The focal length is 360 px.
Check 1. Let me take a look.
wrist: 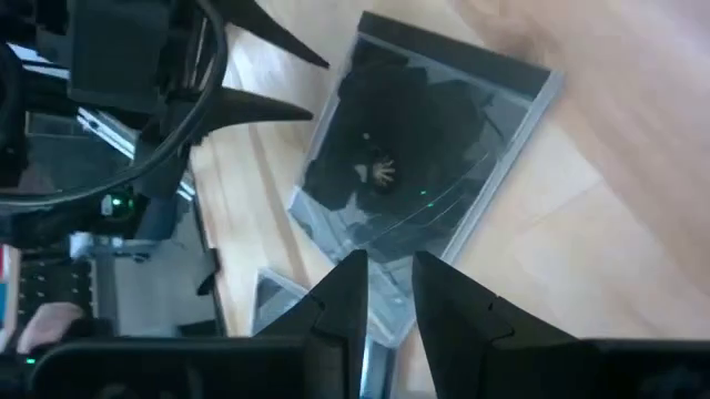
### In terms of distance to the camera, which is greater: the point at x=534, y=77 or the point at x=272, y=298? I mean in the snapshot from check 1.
point at x=272, y=298

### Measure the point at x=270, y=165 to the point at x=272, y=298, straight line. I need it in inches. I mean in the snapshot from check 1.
4.2

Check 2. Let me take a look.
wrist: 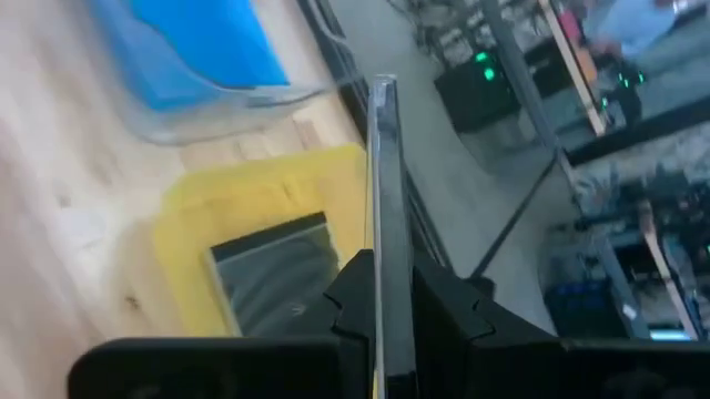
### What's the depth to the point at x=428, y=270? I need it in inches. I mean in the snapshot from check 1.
3.5

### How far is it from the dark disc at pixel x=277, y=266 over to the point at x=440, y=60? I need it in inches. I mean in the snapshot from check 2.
118.3

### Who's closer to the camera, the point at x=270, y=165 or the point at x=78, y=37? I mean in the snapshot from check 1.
point at x=78, y=37

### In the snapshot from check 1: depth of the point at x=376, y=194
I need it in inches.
8.3

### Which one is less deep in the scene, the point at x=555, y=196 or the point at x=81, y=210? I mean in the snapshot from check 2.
point at x=81, y=210

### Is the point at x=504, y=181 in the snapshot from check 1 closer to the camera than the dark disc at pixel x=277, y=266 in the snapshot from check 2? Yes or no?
Yes

